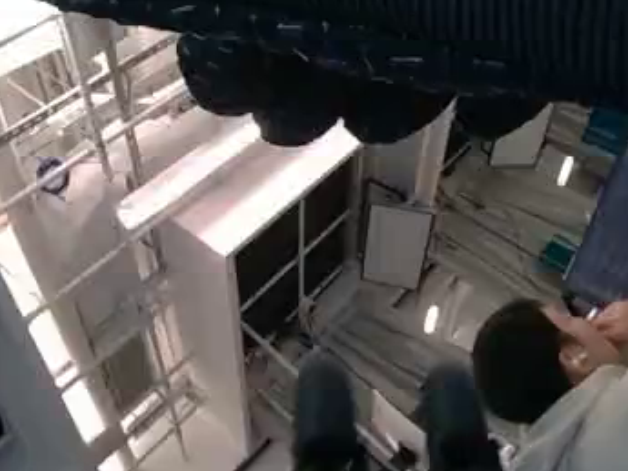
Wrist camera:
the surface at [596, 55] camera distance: 7 cm
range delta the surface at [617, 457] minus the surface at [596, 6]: 89 cm
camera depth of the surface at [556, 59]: 7 cm
